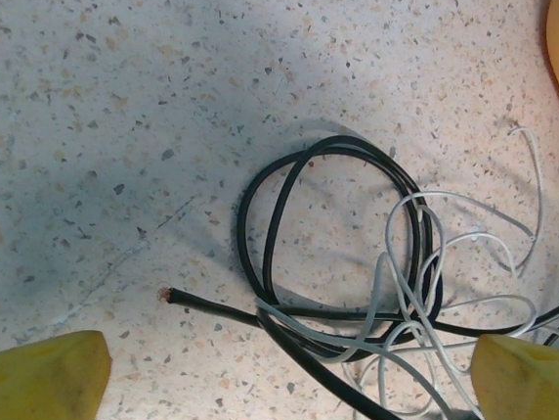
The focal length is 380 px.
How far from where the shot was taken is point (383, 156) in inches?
6.18

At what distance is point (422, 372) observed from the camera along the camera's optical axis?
6.75 inches

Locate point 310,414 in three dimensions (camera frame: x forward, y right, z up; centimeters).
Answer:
(14.7, 1.2, -8.0)

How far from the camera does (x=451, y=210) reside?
0.18 metres

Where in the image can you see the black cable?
[337,140]

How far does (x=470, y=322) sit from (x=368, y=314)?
0.218ft

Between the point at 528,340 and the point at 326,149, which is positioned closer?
the point at 326,149

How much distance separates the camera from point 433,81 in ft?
0.58

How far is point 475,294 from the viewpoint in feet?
0.61

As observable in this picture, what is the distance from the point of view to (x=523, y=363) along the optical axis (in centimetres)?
7.3

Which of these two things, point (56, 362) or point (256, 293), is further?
point (256, 293)

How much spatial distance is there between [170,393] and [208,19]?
5.02 inches

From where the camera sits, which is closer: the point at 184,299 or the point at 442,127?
the point at 184,299

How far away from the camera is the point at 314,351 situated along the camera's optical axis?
0.14 metres

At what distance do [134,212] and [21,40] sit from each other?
5.8cm

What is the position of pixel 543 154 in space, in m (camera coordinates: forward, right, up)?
(0.211, 0.149, 0.031)

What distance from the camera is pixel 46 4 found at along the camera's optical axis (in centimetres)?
11.2
